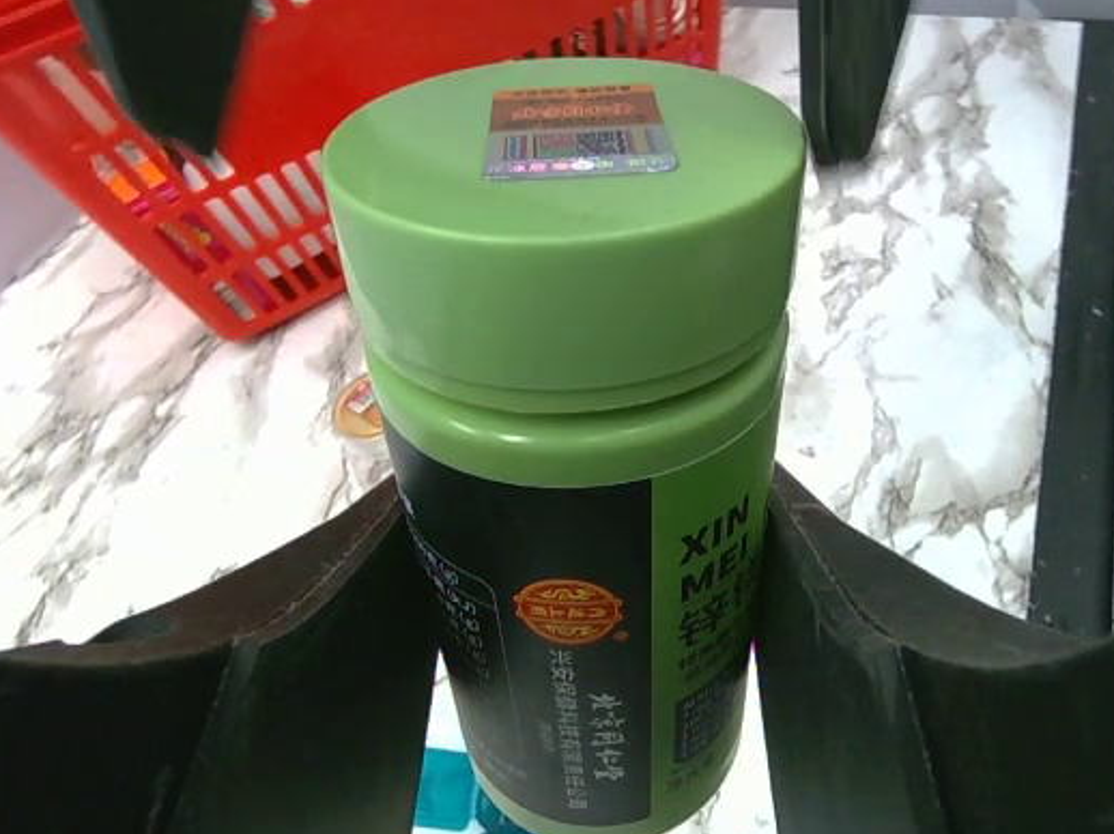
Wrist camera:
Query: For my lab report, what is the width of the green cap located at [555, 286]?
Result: 0.043 metres.
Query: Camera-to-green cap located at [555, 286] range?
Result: 0.070 metres.
